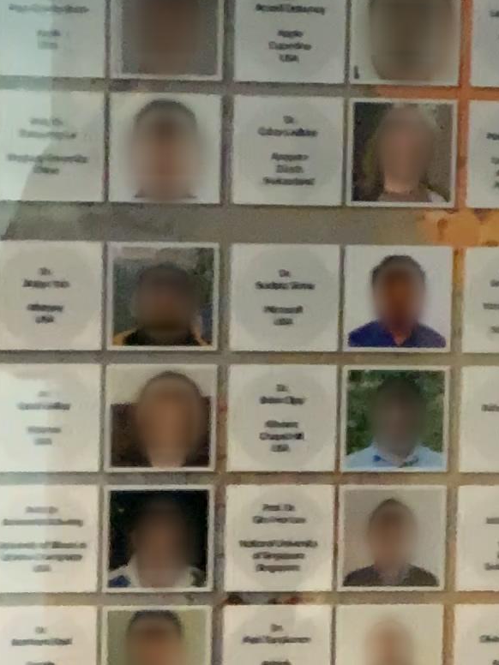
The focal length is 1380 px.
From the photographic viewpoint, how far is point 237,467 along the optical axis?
0.93 m

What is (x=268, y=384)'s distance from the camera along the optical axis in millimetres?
914

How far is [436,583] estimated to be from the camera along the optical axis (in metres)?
0.94

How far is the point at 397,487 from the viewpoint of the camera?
0.93 metres

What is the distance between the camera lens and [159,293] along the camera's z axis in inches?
35.6

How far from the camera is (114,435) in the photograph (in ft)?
3.04

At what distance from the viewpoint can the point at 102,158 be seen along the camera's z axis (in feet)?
2.91
